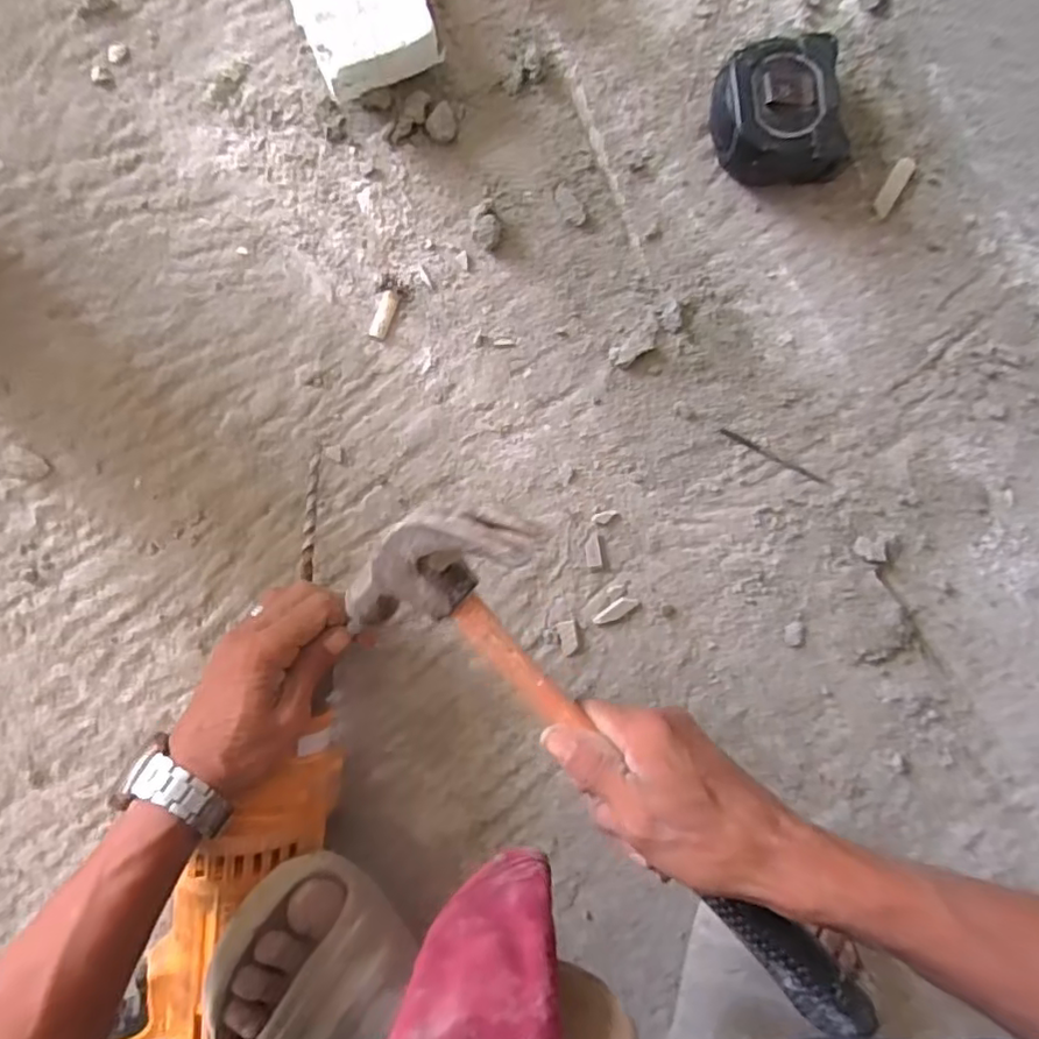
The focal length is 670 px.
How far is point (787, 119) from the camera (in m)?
0.416
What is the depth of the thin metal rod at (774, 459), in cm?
45.9
